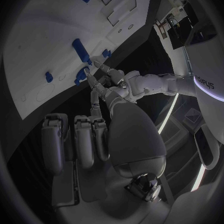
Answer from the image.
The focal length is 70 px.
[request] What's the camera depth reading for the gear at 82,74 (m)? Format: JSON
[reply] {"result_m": 0.239}
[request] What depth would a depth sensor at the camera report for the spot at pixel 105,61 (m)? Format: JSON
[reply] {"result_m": 0.349}
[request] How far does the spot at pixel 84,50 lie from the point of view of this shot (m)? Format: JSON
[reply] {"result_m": 0.100}
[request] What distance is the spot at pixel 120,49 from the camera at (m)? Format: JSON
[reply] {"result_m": 0.349}
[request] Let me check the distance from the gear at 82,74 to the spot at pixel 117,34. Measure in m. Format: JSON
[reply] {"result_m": 0.175}
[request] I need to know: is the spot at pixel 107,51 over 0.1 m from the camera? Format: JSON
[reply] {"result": true}
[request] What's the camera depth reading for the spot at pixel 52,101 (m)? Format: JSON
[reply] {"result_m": 0.232}
